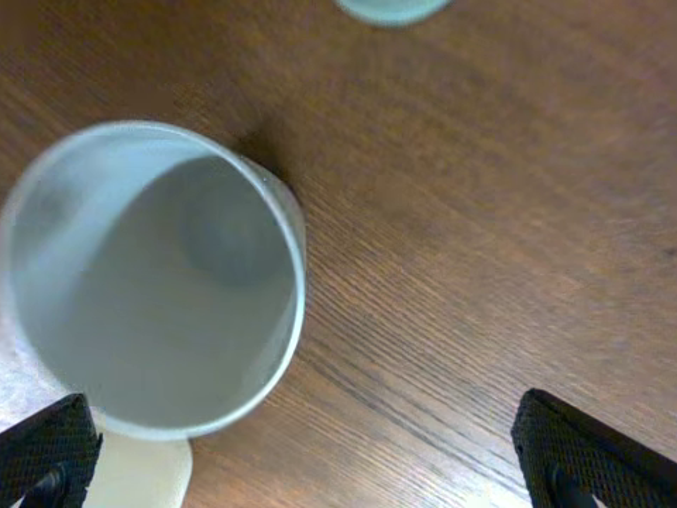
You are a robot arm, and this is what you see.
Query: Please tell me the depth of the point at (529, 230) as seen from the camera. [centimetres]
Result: 18.2 cm.
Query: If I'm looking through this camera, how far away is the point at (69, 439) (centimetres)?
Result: 8.3 cm.
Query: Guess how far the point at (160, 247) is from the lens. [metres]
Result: 0.175 m.
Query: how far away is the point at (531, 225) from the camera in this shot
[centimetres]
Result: 18.1 cm.
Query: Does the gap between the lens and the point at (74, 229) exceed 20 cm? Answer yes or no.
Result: No.
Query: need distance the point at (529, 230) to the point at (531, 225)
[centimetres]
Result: 0.2 cm.
